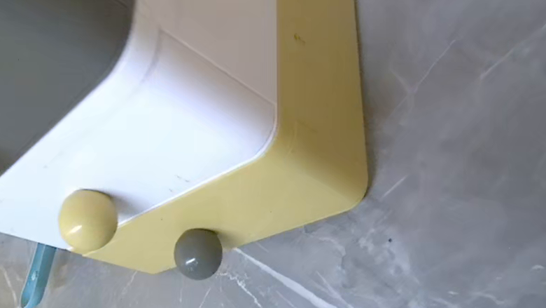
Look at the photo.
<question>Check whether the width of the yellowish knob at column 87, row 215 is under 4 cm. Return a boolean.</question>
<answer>true</answer>
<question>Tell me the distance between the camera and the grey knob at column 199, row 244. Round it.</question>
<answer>27 cm</answer>
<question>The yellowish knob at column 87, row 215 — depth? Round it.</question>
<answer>22 cm</answer>
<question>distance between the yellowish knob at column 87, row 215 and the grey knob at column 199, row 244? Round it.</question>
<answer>7 cm</answer>
